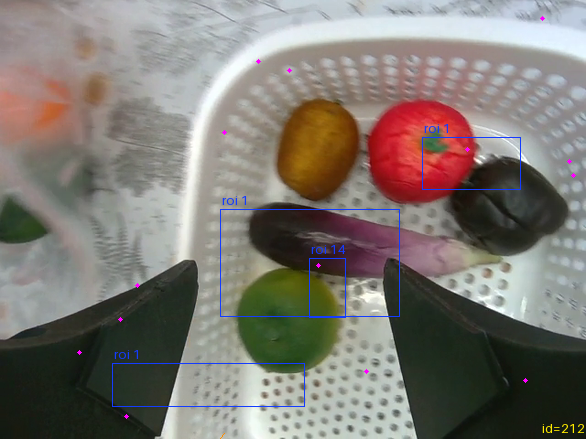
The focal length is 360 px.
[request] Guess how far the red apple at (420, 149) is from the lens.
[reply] Depth: 19.3 centimetres.
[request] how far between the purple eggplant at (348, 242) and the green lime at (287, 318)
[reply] It's about 6.3 centimetres.
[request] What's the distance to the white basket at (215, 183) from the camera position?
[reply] The white basket at (215, 183) sits about 23.0 centimetres away.
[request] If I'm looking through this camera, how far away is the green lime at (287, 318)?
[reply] 23.4 centimetres, roughly.
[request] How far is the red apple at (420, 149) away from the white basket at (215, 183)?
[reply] Around 12.5 centimetres.
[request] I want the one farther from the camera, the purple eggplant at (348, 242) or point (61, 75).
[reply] My answer is point (61, 75).
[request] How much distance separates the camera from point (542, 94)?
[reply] Maybe 18.8 centimetres.
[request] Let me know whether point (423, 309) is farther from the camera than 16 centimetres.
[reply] Nope
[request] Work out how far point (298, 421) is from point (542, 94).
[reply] Just about 28.8 centimetres.
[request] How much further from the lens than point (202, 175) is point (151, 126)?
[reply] Around 10.6 centimetres, I think.
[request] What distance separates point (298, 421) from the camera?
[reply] Estimated at 29.9 centimetres.
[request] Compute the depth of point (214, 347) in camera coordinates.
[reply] Depth: 26.3 centimetres.
